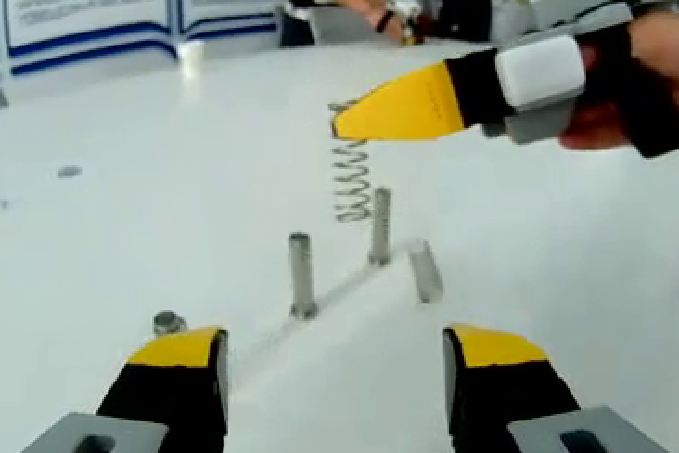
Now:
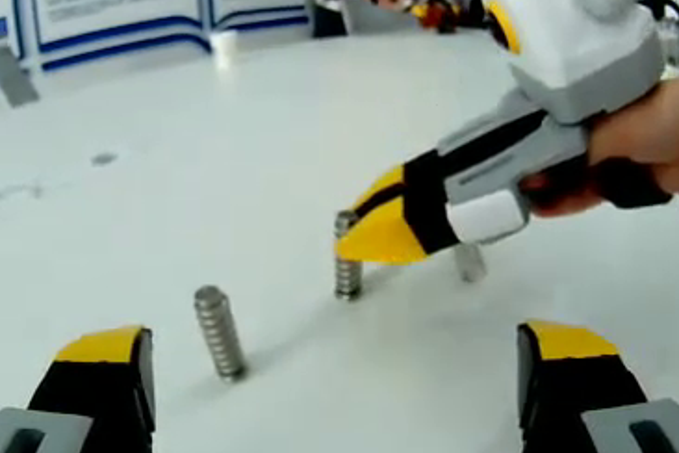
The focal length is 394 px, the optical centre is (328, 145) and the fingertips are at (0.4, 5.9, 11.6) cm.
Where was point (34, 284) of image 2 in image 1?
[2, 301]
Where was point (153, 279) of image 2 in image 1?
[114, 298]
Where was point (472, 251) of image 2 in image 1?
[430, 269]
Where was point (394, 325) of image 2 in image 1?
[352, 346]
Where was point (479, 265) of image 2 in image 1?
[436, 284]
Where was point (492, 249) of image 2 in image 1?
[449, 267]
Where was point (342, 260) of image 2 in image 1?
[296, 281]
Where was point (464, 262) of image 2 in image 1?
[422, 282]
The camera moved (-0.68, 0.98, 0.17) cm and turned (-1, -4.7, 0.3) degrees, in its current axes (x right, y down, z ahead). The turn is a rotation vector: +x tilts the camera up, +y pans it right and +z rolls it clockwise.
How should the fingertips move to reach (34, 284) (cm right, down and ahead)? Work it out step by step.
Match in image 1: (2, 301)
Lens distortion: too large to triangulate
Depth ≈ 22.1 cm
Right of the camera ≈ -22.1 cm
Down from the camera ≈ 10.5 cm
Offset = (right, down, depth) - fingertips = (-22.1, 10.5, 22.1) - (0.4, 5.9, 11.6) = (-22.5, 4.6, 10.5) cm
Between the fingers? no
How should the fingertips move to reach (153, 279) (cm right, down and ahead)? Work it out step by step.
Match in image 1: (114, 298)
Lens distortion: too large to triangulate
Depth ≈ 24.1 cm
Right of the camera ≈ -12.1 cm
Down from the camera ≈ 9.2 cm
Offset = (right, down, depth) - fingertips = (-12.1, 9.2, 24.1) - (0.4, 5.9, 11.6) = (-12.5, 3.3, 12.5) cm
Between the fingers? no
